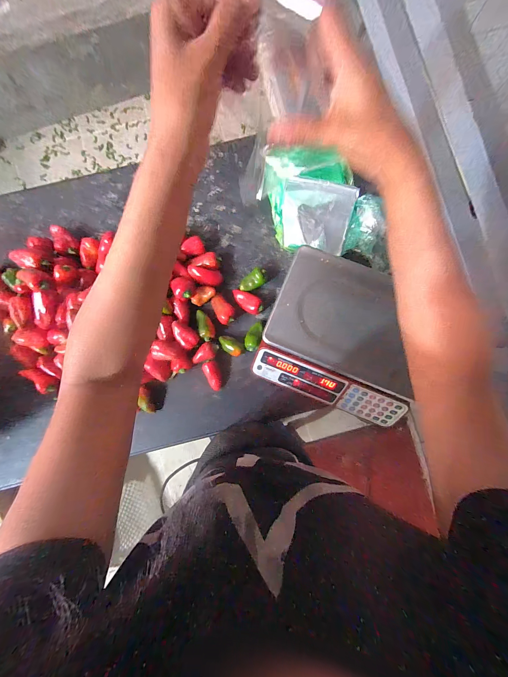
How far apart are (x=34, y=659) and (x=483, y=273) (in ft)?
2.468

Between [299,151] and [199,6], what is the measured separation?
0.472 metres

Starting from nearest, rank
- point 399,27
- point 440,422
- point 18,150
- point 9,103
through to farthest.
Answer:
1. point 440,422
2. point 399,27
3. point 9,103
4. point 18,150

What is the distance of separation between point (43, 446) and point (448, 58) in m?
0.832

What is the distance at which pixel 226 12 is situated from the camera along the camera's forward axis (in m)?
0.169

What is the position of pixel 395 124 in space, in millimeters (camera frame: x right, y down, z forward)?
(110, -167, 192)

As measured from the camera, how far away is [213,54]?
172mm

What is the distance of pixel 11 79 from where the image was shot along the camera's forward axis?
1.222 m

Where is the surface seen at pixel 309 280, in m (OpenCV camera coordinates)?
(0.118, -0.123, 0.524)

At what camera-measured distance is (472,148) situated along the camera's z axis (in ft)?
1.478

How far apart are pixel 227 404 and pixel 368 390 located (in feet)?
1.100

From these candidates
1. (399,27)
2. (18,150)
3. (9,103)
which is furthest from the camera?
(18,150)

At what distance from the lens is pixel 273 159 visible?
598 mm

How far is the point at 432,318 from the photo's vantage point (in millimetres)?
250

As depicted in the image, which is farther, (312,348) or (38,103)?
(38,103)

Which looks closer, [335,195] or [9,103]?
[335,195]

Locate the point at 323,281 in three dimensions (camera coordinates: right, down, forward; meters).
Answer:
(0.146, -0.121, 0.520)

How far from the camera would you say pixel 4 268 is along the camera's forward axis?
24.68 inches

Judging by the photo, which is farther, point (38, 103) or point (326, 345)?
point (38, 103)

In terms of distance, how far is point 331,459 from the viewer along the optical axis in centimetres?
92.0

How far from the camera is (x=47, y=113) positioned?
1364 millimetres

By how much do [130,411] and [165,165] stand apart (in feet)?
0.760

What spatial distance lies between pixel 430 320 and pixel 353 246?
426 millimetres
